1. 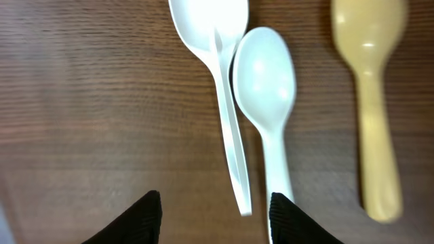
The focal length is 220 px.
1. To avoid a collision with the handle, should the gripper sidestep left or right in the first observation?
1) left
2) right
1)
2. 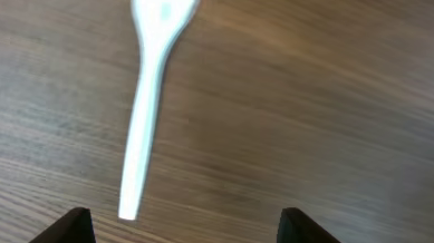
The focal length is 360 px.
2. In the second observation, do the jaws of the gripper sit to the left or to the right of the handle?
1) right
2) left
1)
